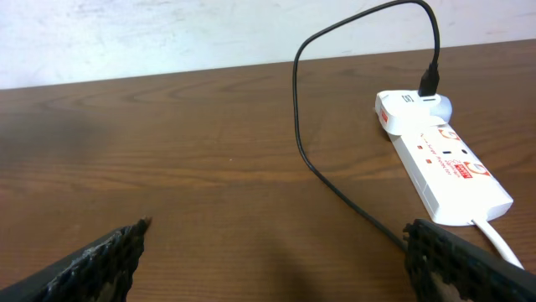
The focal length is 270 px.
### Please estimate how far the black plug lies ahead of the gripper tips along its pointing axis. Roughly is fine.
About 22 centimeters

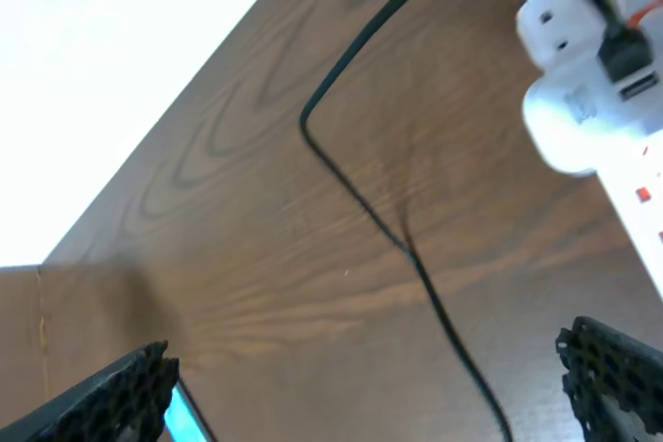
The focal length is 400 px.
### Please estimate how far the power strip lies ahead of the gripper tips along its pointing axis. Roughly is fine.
About 11 centimeters

